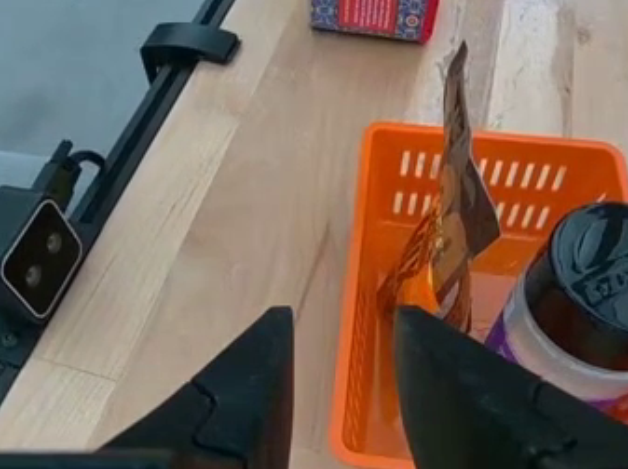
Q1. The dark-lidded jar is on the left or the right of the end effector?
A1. Easy: right.

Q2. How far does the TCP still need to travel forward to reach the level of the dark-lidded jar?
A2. Around 3.7 centimetres to go.

